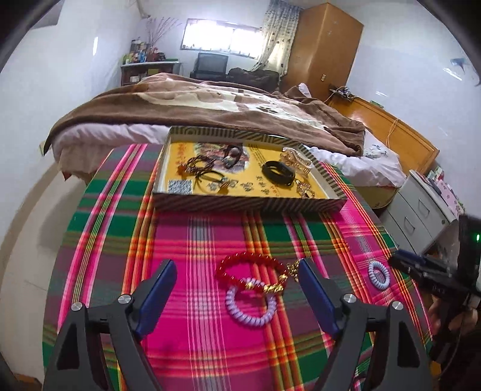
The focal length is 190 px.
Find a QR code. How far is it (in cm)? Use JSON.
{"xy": [177, 186], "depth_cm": 27.4}
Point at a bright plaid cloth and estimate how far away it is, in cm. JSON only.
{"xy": [116, 241], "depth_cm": 18.6}
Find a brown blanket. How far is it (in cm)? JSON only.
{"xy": [167, 99], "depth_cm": 70.7}
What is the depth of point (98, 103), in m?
0.479
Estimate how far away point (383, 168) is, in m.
0.816
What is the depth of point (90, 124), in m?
0.417
